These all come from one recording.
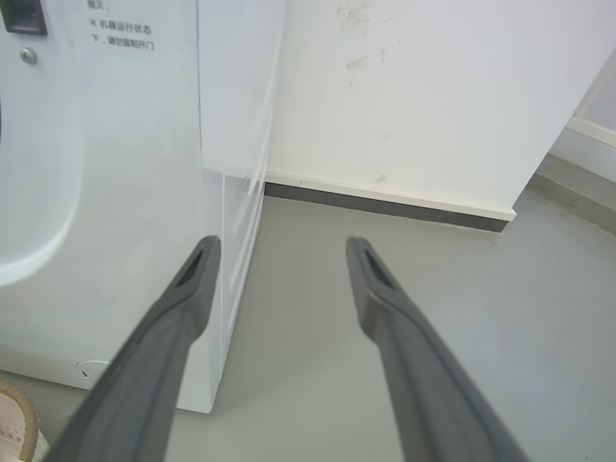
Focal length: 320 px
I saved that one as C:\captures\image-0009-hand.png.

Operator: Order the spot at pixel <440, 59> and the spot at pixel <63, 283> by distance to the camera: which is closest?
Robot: The spot at pixel <63, 283> is in front.
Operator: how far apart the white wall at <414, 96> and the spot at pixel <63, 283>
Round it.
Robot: Roughly 74 centimetres.
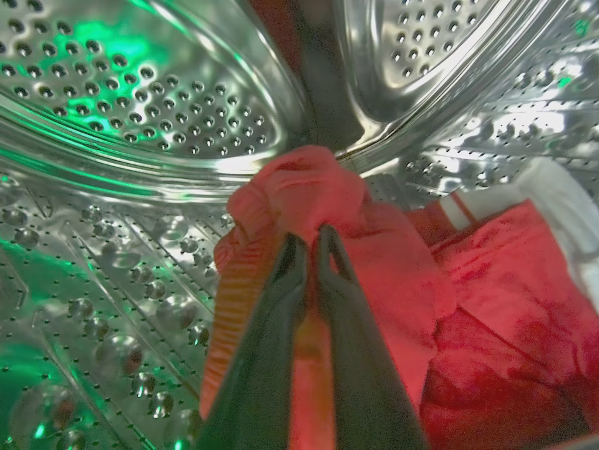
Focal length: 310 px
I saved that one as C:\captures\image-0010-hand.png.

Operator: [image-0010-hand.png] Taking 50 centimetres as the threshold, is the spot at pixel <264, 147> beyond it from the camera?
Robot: No
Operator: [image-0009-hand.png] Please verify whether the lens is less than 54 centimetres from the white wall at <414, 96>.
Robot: No
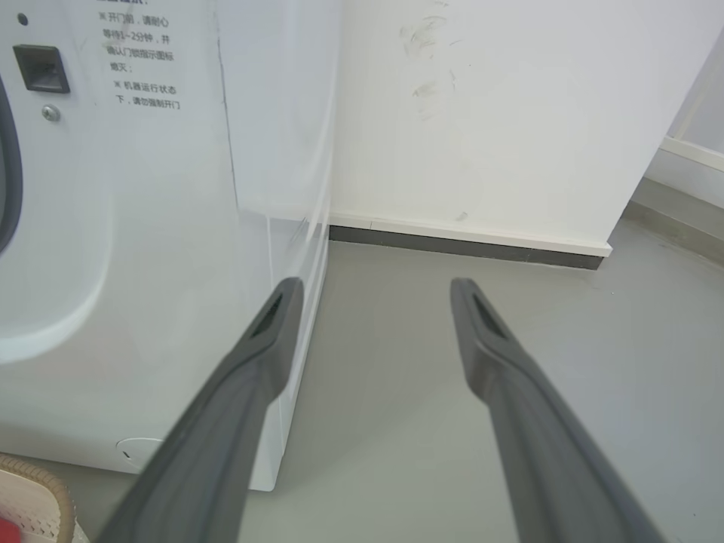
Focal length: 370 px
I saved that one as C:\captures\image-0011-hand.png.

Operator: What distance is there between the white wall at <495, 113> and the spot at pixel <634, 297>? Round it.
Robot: ~54 centimetres
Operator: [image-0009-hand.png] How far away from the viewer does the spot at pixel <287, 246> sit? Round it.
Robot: Looks like 76 centimetres.
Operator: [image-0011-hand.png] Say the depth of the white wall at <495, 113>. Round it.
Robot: The camera is 72 centimetres from the white wall at <495, 113>.
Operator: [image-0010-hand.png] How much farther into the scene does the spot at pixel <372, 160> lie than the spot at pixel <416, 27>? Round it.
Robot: Close to 8 centimetres.
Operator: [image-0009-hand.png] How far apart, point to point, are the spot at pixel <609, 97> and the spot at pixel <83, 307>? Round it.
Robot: Roughly 159 centimetres.
